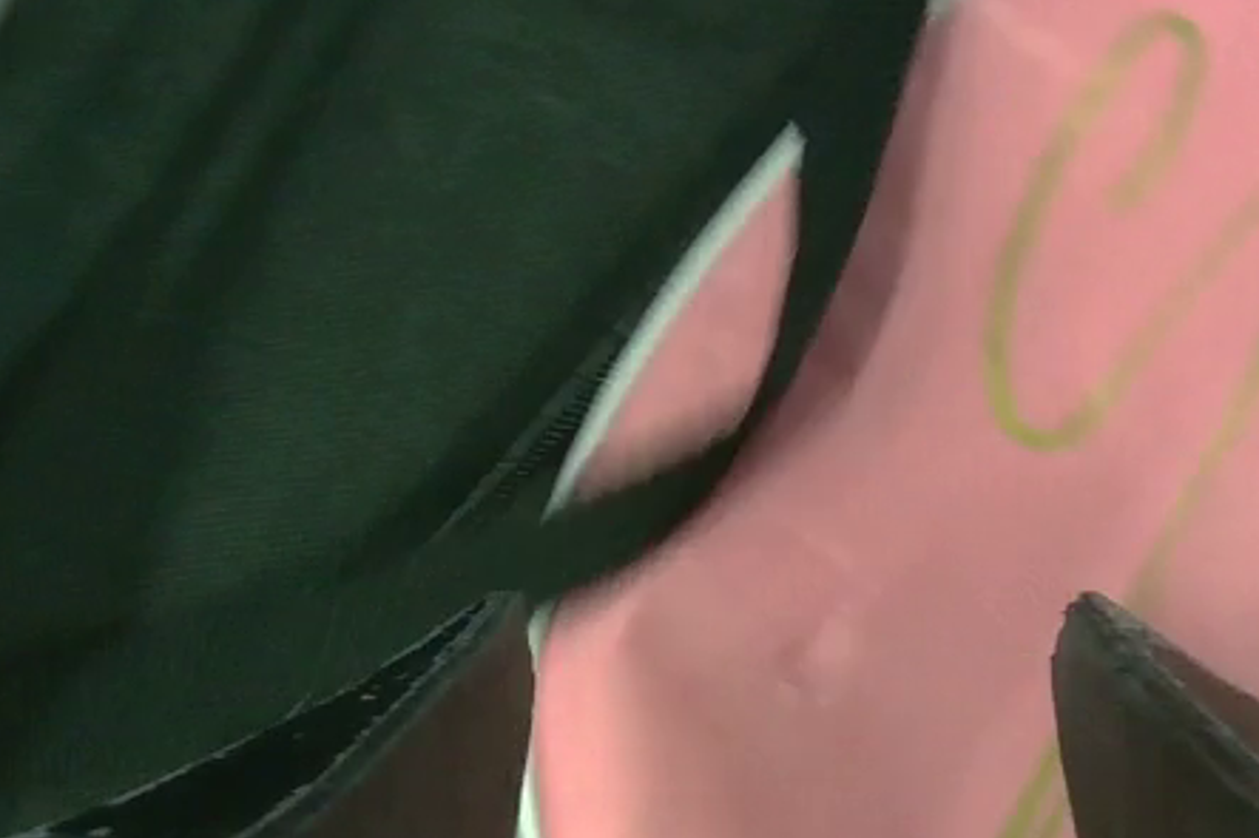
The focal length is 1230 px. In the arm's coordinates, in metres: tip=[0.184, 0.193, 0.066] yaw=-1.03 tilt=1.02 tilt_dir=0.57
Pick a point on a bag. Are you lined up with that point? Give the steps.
Bag: pixel (524, 41)
Going straight down, the gripper lands at: (806, 621)
Gap right in the picture ≈ -0.052 m
Gap up in the picture ≈ 0.104 m
Picture right, in the arm's axes = (cos(yaw), sin(yaw)) = (cos(-1.03), sin(-1.03)) = (0.515, -0.857)
Picture up, in the arm's axes = (-sin(yaw), cos(yaw)) = (0.857, 0.515)
Move = gap right × picture right + gap up × picture up = -0.052 × (0.515, -0.857) + 0.104 × (0.857, 0.515) = (0.062, 0.098) m
New position = tip + move = (0.184, 0.193) + (0.062, 0.098) = (0.246, 0.291) m
Length of the move = √(0.062² + 0.098²) = 0.116 m
Lined up (within 0.02 m)? 0.116 ≥ 0.02, so no
